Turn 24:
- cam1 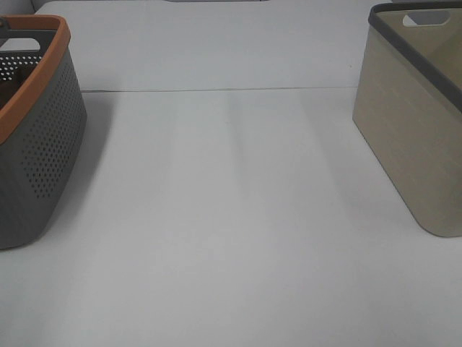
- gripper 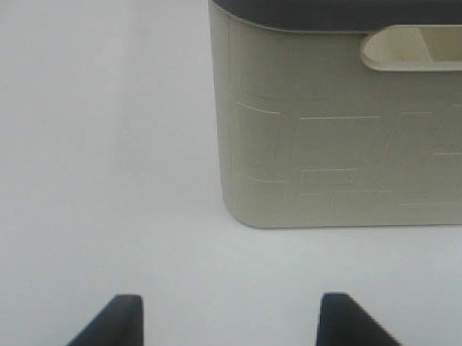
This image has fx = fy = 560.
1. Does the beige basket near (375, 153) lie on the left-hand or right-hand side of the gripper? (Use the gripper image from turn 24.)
right
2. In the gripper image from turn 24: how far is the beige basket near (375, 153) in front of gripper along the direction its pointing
201 mm
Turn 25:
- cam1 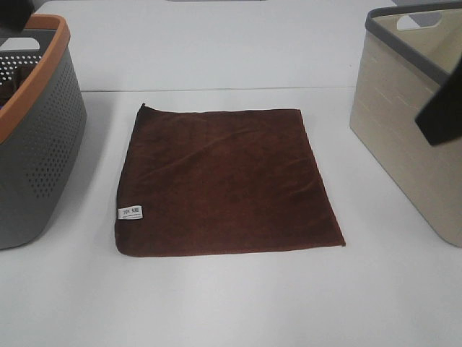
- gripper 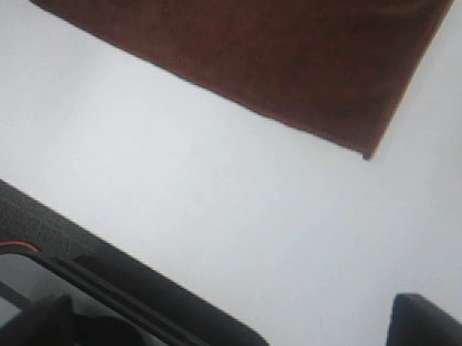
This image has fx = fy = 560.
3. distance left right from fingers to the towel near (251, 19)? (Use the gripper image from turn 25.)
right: 23 mm
